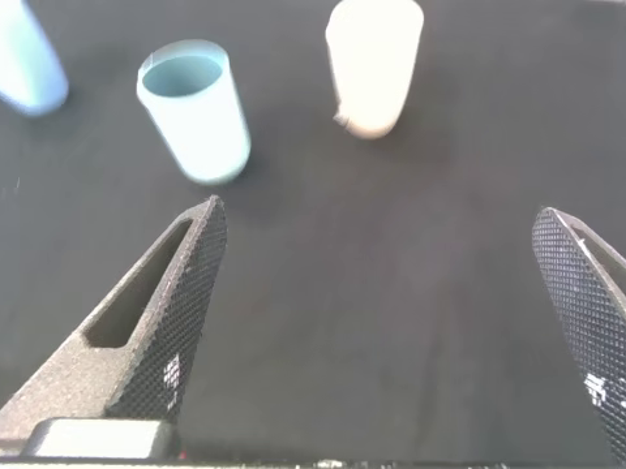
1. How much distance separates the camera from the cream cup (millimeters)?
Depth: 352 mm.
